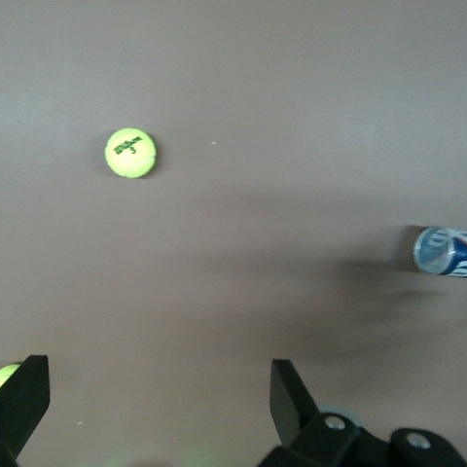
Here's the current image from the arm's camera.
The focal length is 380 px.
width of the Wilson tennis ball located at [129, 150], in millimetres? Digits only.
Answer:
69
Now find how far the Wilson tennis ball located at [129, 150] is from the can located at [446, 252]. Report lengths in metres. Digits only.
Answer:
0.471
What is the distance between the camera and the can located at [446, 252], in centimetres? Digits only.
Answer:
53.7
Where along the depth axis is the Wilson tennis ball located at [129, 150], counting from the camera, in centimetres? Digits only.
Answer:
50.5
